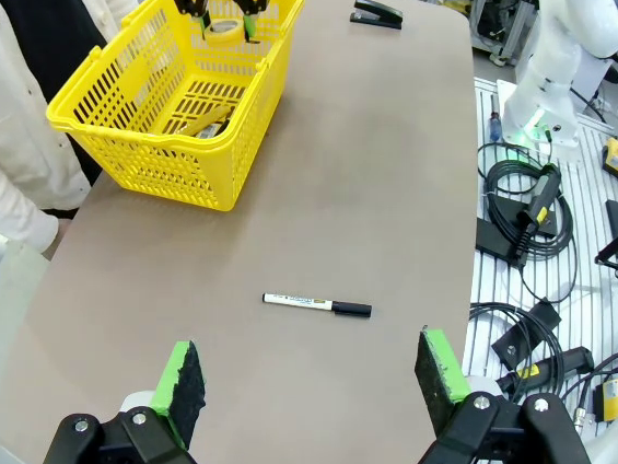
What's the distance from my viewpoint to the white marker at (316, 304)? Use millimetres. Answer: 491 mm
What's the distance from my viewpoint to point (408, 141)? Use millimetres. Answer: 632 mm
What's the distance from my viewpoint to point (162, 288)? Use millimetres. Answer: 500 mm
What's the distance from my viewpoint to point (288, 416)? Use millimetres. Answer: 428 mm
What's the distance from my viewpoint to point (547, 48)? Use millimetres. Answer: 672 mm
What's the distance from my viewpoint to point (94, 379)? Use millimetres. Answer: 434 mm
